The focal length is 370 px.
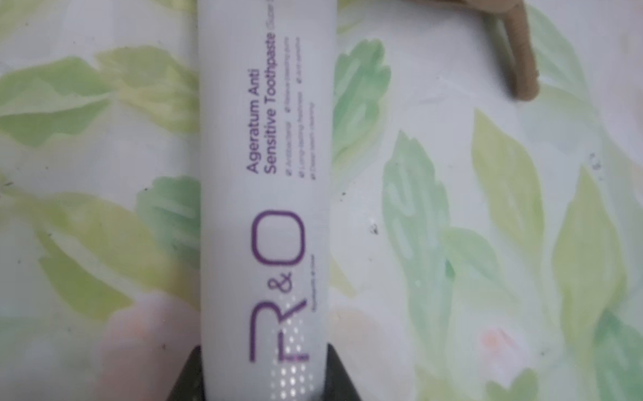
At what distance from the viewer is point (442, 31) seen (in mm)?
124

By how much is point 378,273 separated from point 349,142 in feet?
0.12

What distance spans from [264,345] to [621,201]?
12.7 cm

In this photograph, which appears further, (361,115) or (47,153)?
(361,115)

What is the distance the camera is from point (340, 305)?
0.11 metres

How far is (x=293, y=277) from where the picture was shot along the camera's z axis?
0.09m

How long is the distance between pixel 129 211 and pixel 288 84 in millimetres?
53

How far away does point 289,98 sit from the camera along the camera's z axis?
94 mm

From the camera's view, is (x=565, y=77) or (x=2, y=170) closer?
(x=2, y=170)

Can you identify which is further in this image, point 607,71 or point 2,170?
point 607,71

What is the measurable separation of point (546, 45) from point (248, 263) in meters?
0.12

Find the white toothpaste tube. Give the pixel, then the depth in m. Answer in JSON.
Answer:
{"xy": [266, 127], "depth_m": 0.090}

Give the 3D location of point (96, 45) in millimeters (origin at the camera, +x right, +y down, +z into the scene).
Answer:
(-64, -41, 94)

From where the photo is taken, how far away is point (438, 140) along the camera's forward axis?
0.12 metres

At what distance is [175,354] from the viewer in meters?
0.09

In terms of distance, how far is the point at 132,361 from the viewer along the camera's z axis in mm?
91

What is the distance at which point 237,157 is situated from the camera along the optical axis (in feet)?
0.29

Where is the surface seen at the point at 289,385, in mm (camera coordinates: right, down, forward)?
(-7, 37, 82)
